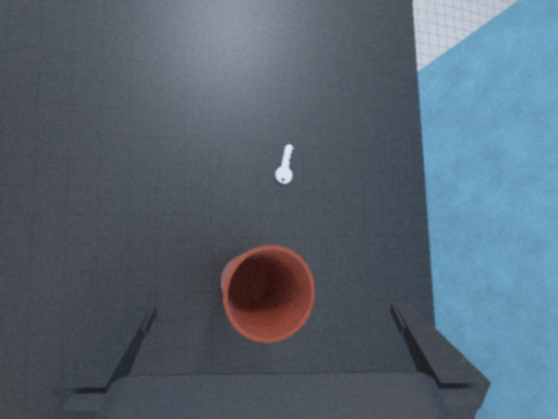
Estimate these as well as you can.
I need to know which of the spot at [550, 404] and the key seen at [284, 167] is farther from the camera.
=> The spot at [550, 404]
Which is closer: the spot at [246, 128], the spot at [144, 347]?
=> The spot at [144, 347]
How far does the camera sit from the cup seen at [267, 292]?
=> Approximately 0.33 m
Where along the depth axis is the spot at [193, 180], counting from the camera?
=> Approximately 0.33 m
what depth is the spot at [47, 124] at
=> Approximately 0.30 m
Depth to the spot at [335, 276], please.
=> Approximately 0.37 m
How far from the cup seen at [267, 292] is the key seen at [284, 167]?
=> Approximately 0.13 m
